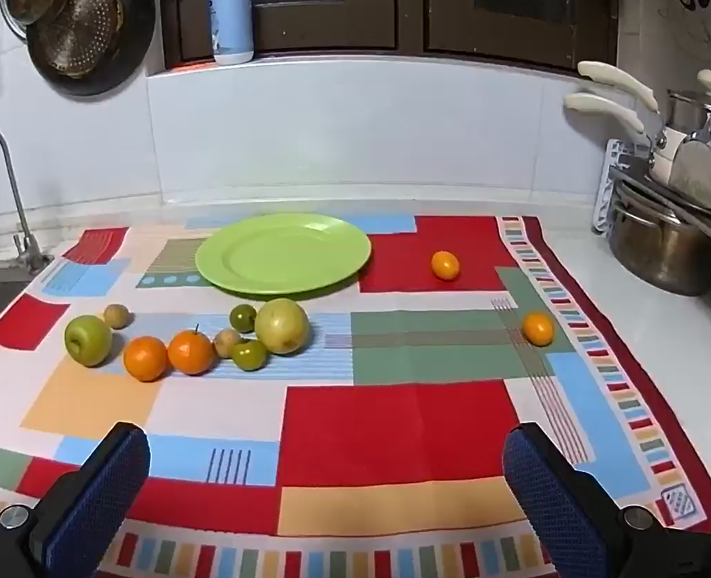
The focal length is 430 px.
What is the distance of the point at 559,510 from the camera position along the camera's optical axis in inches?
2.97

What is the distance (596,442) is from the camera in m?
0.29

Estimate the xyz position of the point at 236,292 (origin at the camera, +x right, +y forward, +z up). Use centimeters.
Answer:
(-13.5, 47.8, -0.3)

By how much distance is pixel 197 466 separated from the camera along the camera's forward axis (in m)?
0.27

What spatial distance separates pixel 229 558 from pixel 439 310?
12.64 inches

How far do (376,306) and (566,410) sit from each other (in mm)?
223

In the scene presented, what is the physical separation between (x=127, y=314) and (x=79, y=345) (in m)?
0.08

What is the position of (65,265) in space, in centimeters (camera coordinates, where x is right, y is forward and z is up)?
(-41.4, 51.6, 3.6)

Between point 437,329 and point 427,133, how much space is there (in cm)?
31.7

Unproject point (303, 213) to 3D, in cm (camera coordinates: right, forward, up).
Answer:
(-7.6, 63.3, 11.3)

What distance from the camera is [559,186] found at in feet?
2.10

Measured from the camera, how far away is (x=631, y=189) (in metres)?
0.52

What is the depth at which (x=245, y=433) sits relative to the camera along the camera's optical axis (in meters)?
0.30

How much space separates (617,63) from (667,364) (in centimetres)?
54.0

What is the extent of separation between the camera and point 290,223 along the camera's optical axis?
0.61 m

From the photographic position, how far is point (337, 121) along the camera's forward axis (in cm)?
57.8

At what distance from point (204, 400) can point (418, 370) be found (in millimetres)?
185

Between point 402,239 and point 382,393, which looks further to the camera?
point 402,239

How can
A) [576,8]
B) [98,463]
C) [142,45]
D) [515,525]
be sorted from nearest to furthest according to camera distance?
[98,463]
[515,525]
[142,45]
[576,8]

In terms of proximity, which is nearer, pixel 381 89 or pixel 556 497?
pixel 556 497

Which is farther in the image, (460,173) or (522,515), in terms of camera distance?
(460,173)

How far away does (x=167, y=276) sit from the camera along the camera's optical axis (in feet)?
1.67

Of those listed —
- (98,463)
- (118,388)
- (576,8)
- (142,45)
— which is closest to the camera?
(98,463)
